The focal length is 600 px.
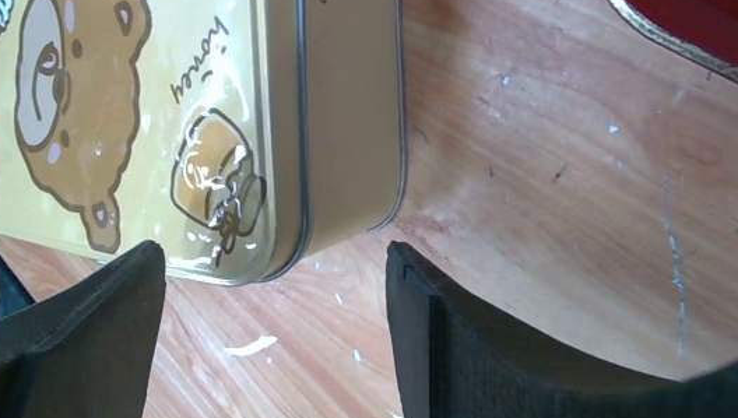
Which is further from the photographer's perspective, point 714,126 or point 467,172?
point 467,172

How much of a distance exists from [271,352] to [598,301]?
0.13 metres

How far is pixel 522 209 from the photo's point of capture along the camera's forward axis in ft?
0.56

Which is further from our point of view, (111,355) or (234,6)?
(234,6)

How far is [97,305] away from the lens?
0.318 feet

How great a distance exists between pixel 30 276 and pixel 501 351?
0.35m

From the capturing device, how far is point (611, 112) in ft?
0.51

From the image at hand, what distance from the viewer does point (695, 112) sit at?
0.14 m

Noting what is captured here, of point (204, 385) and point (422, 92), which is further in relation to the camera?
point (204, 385)

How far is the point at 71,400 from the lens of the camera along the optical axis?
8.5 cm

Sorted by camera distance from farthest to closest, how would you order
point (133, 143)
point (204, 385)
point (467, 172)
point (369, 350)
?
point (204, 385) > point (369, 350) > point (467, 172) > point (133, 143)

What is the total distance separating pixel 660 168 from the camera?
151 millimetres

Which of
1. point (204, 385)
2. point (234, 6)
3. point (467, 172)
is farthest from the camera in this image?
point (204, 385)

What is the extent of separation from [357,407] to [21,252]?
252mm

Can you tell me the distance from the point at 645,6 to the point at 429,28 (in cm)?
6.1

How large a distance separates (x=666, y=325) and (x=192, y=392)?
20.5 centimetres

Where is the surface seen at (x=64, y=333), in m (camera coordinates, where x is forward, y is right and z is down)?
(0.084, -0.044, 0.018)

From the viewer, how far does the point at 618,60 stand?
0.15 meters

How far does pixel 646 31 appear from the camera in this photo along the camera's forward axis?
0.418 ft

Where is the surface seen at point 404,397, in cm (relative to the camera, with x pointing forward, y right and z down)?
(12.8, 0.7, 3.9)

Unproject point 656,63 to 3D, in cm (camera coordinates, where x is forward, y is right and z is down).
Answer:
(14.6, 6.6, -3.4)

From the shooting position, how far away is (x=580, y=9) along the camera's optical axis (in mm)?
152
